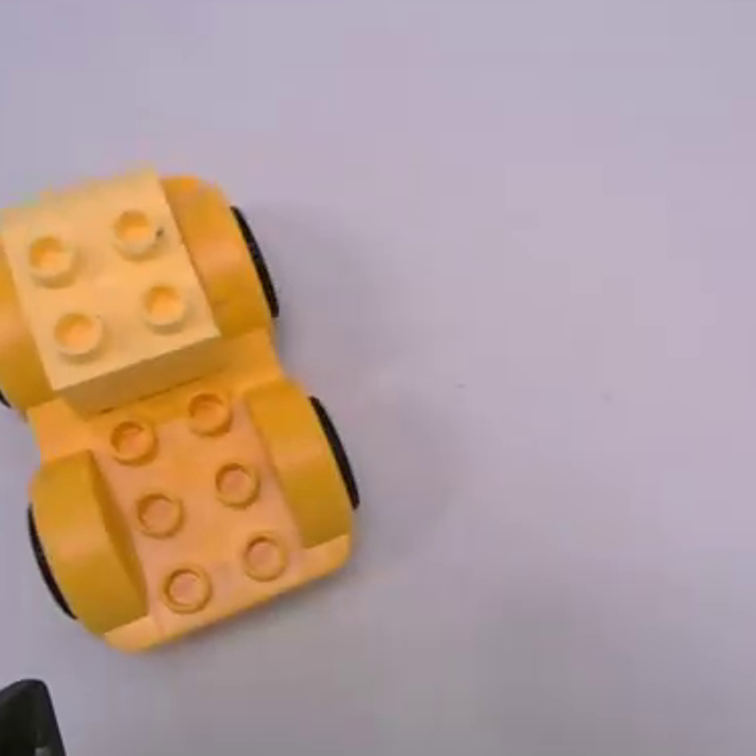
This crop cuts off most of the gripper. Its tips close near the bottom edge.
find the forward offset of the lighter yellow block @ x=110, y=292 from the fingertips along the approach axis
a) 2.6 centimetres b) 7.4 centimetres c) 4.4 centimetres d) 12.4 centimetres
b
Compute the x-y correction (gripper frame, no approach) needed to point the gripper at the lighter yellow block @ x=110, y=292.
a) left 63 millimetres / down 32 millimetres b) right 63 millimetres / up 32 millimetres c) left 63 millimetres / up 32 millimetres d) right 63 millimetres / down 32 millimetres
c
